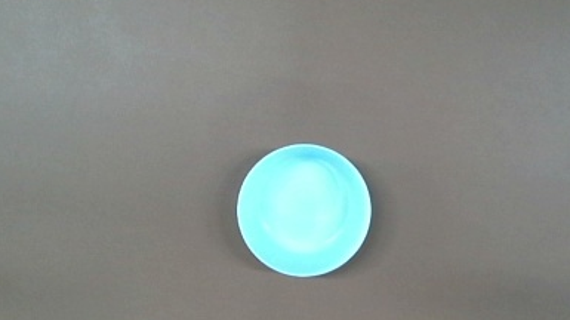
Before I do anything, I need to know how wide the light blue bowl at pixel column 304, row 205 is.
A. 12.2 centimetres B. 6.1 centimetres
A
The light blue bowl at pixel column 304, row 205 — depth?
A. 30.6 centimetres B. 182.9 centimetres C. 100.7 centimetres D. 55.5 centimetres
D
